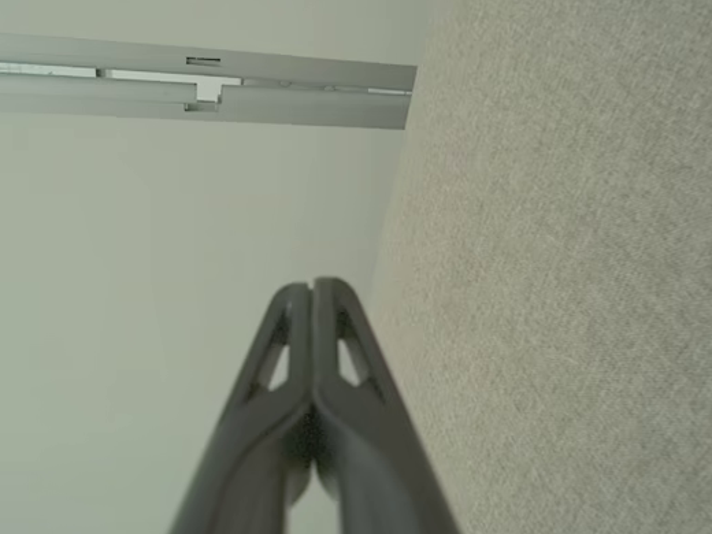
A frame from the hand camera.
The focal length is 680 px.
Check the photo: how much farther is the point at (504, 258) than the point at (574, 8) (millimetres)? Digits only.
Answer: 40
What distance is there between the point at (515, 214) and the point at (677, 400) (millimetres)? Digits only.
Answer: 108
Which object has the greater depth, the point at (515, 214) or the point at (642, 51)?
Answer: point at (515, 214)
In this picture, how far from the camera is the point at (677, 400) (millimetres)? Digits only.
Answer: 192
